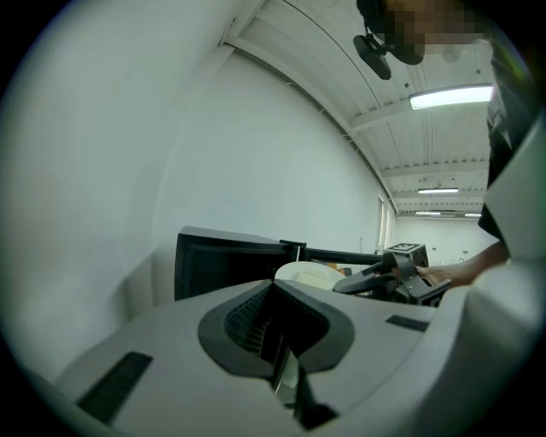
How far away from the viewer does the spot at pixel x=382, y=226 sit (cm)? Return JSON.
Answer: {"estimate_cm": 286.0}
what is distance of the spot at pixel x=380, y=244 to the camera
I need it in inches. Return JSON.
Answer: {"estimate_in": 110.4}
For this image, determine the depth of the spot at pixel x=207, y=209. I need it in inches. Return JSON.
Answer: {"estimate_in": 29.3}
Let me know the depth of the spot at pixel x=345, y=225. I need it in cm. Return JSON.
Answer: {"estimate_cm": 165.4}
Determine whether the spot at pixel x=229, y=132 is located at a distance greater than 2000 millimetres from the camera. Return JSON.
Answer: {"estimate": false}
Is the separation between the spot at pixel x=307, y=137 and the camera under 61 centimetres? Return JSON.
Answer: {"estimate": false}
